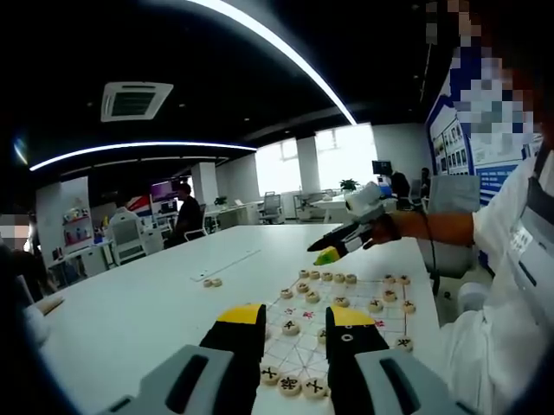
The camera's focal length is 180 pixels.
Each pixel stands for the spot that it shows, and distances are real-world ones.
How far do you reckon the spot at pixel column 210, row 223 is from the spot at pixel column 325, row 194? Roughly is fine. 309 centimetres.
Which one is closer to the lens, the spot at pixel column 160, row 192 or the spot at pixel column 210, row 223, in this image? The spot at pixel column 160, row 192.
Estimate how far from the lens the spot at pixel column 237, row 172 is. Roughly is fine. 626 centimetres.
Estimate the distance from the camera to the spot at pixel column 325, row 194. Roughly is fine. 473 centimetres.
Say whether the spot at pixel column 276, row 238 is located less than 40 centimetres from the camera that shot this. No.
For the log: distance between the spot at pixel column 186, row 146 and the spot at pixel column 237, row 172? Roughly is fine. 223 centimetres.
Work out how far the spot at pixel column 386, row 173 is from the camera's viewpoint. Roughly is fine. 387 centimetres.
